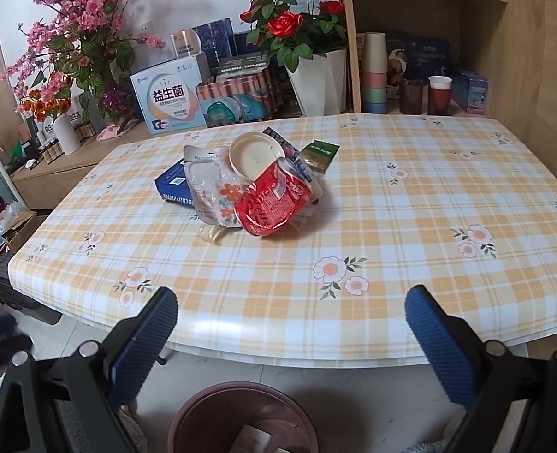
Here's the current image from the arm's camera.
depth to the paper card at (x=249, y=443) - 55 centimetres
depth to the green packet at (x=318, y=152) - 51 centimetres
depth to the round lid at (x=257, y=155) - 45 centimetres
